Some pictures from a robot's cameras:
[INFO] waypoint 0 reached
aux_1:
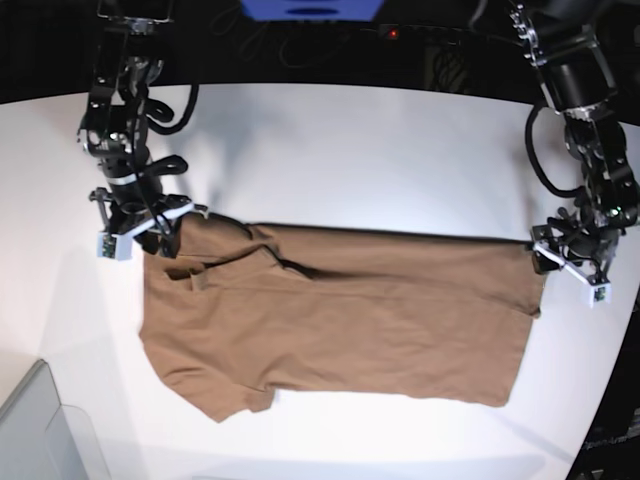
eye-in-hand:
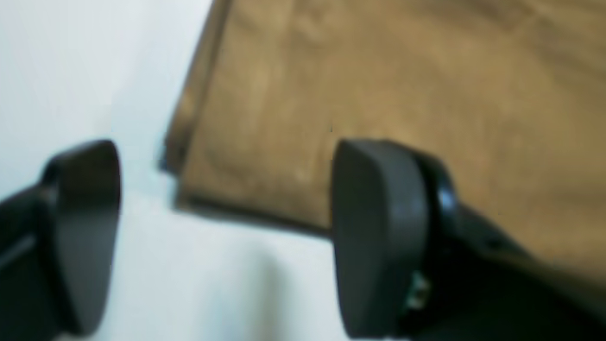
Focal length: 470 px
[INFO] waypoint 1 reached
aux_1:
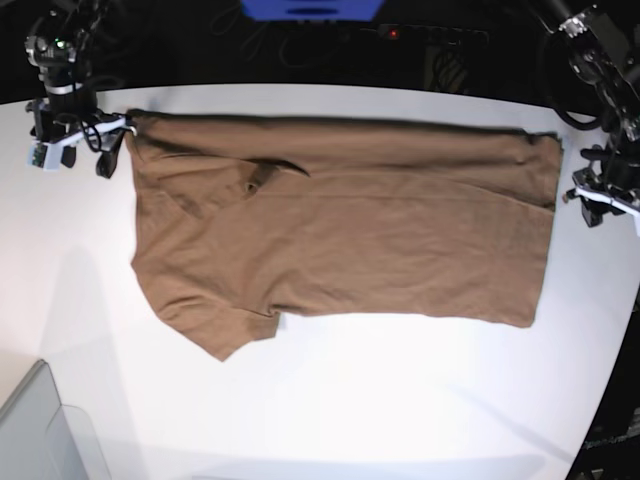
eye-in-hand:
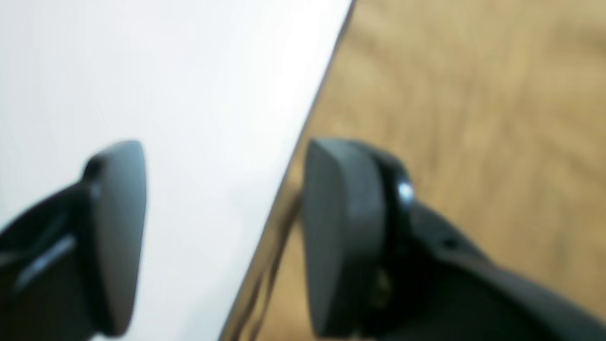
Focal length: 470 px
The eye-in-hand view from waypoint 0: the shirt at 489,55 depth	0.192 m.
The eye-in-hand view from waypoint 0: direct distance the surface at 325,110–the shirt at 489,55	0.065 m.
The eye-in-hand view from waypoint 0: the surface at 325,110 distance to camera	0.179 m.
